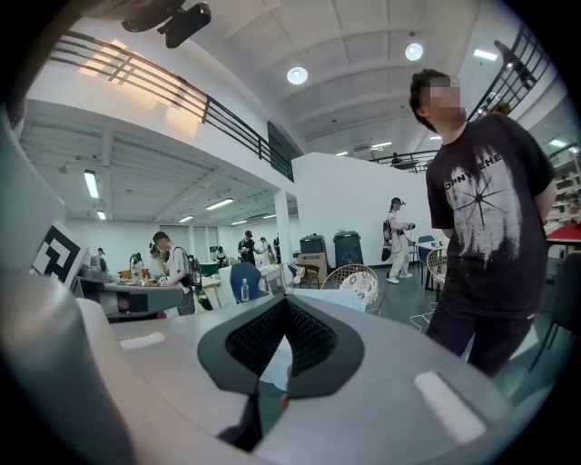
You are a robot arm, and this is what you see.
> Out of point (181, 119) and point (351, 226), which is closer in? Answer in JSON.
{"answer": "point (181, 119)"}
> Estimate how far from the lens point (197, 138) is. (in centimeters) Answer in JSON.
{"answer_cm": 146}
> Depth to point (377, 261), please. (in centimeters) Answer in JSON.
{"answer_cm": 314}
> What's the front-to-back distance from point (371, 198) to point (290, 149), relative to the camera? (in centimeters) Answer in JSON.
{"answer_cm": 254}
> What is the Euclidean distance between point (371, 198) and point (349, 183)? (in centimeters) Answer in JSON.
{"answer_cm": 70}
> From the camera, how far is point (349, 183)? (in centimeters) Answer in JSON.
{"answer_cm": 345}
